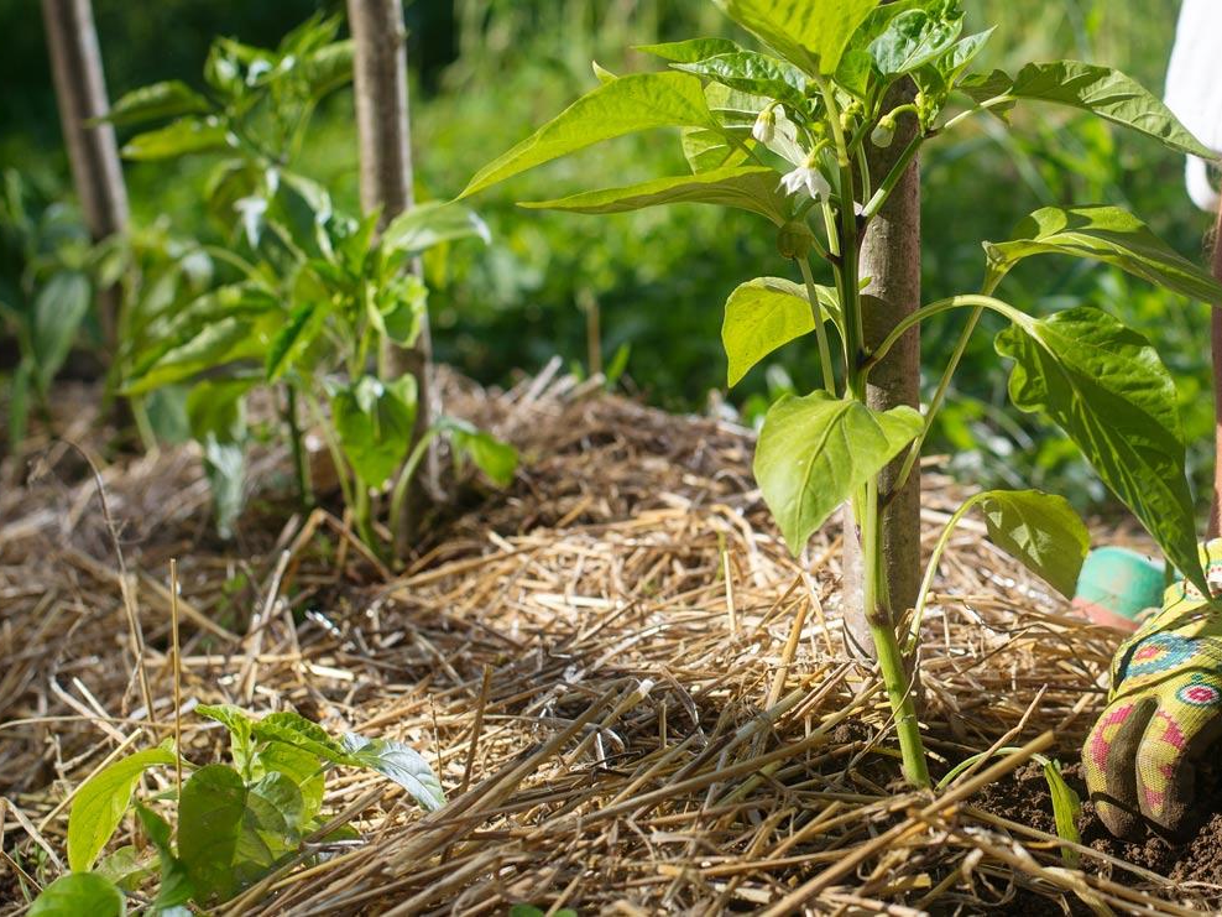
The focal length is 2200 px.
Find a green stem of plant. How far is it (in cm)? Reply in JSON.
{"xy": [889, 641], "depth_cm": 94.0}
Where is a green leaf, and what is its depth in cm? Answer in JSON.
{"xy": [1111, 416], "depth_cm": 89.0}
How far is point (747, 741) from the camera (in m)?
1.02
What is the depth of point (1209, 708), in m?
0.93
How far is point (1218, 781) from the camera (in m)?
0.97
